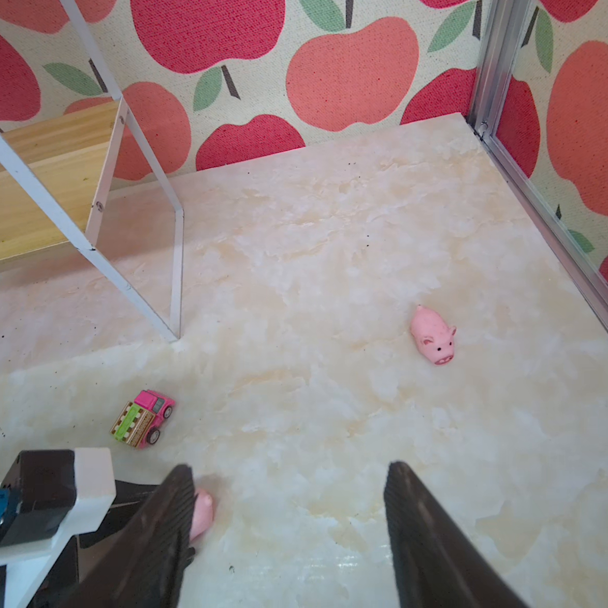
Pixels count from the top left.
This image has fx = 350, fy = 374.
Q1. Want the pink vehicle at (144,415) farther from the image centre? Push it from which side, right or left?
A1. right

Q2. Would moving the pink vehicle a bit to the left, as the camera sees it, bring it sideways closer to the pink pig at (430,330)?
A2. no

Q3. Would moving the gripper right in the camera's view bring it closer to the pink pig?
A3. yes

